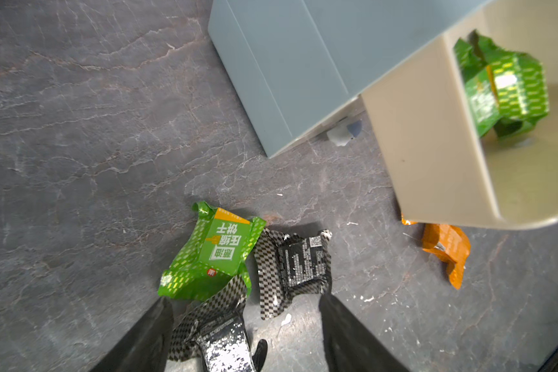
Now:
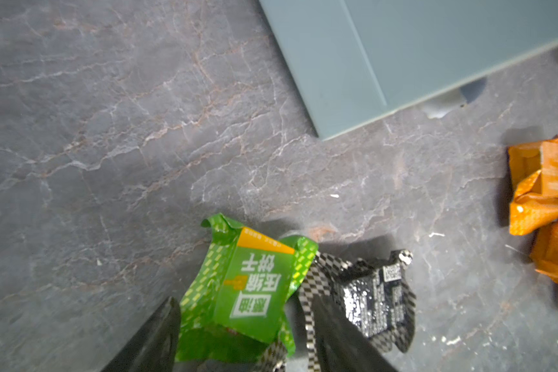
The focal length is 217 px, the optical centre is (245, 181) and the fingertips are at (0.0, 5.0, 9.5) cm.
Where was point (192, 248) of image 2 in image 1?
[185, 225]
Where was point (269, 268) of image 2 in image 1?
[234, 231]
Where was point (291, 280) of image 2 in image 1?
[247, 240]
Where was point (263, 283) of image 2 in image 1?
[230, 240]
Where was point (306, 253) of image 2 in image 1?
[258, 226]
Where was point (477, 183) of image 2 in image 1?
[379, 190]
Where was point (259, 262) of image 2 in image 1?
[227, 228]
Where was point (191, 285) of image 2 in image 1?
[184, 245]
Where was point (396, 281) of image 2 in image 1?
[318, 247]
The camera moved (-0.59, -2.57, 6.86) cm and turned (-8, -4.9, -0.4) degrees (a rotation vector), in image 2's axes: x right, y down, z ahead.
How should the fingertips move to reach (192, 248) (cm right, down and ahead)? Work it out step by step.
Same point in image 1: (185, 225)
Lens distortion: small
Corrected for the turn = (185, 225) rotated by (8, 4.9, 0.4) degrees = (205, 193)
Parallax in y = 193 - 248 = -55 px
Pixels from centre = 193 - 181 = 12 px
Depth = (focal length × move down - pixels from centre × move ahead) / parallax = (217 × (-2.57) - 12 × 6.86) / (-55) = (-557.69 - 82.32) / (-55) = -640.01 / (-55) = 11.6 cm
Right of the camera ≈ -2.8 cm
Down from the camera ≈ 3.4 cm
From the fingertips = (right, down, depth) - fingertips = (-2.8, 3.4, 11.6) - (0.0, 5.0, 9.5) = (-2.8, -1.6, 2.1) cm
Between the fingers? no
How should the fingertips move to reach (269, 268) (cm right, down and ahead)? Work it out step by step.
Same point in image 1: (234, 231)
Lens distortion: small
Corrected for the turn = (234, 231) rotated by (8, 4.9, 0.4) degrees = (252, 200)
Parallax in y = 200 - 268 = -68 px
Pixels from centre = 200 - 181 = 19 px
Depth = (focal length × move down - pixels from centre × move ahead) / parallax = (217 × (-2.57) - 19 × 6.86) / (-68) = (-557.69 - 130.34) / (-68) = -688.03 / (-68) = 10.1 cm
Right of the camera ≈ 1.1 cm
Down from the camera ≈ 3.8 cm
From the fingertips = (right, down, depth) - fingertips = (1.1, 3.8, 10.1) - (0.0, 5.0, 9.5) = (1.1, -1.2, 0.6) cm
Between the fingers? maybe
